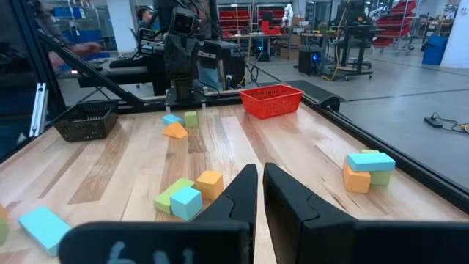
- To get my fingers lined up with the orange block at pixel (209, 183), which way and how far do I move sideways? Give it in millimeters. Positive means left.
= +52
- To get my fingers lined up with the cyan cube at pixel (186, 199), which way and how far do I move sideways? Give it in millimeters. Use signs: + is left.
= +78
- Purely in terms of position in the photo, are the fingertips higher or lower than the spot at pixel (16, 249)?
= higher
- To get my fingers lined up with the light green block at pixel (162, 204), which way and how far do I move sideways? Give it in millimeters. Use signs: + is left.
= +115
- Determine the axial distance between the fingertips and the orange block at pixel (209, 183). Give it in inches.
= 7.8
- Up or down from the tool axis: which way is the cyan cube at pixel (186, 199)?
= down
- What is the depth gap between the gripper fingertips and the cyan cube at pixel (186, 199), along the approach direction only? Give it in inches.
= 6.5
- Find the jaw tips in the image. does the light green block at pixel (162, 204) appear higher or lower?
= lower
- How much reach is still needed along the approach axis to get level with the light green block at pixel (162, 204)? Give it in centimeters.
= 17.5
